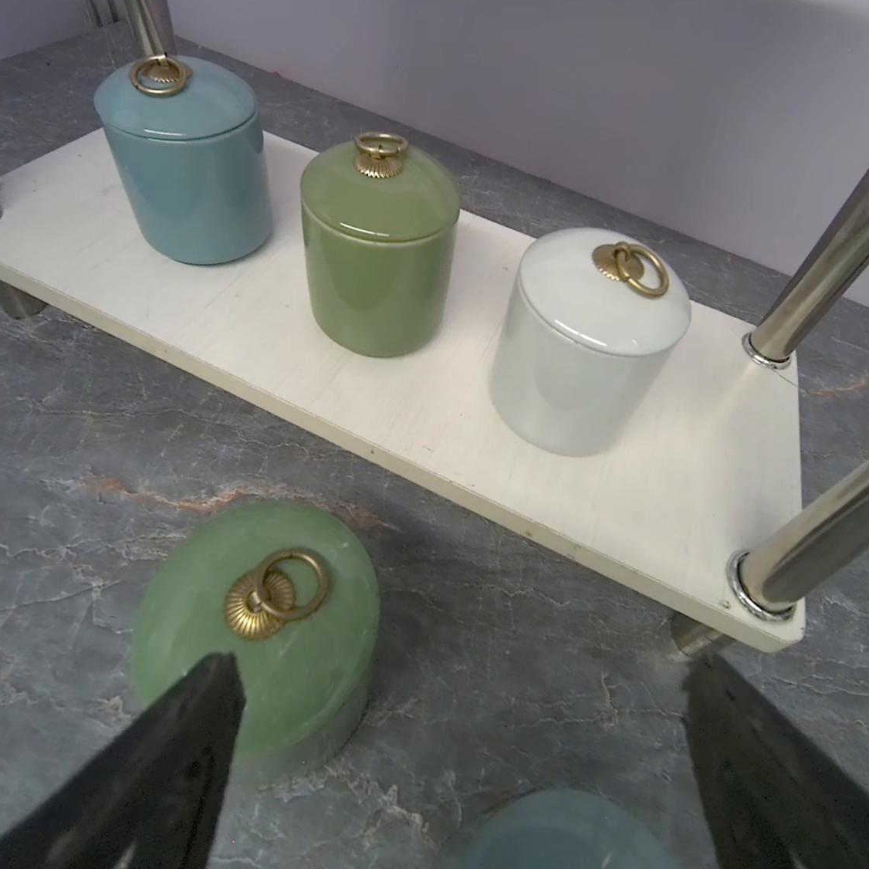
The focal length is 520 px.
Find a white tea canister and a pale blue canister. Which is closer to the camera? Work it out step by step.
White tea canister: pixel (599, 301), depth ≈ 20.7 cm
Pale blue canister: pixel (177, 111), depth ≈ 24.6 cm
Depths: 20.7 < 24.6
Closer: white tea canister
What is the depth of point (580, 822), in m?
0.162
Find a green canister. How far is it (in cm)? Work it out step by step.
Location: (377, 188)
Edges: (305, 244), (453, 244)
Apparent size = 453 − 305 = 148 px
Actual size ≈ 6.9 cm
Distance = focal length × actual size / apparent size = 520 × 6.9 / 148 = 24.2 cm
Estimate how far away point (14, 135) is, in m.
0.468
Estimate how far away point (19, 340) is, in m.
0.334
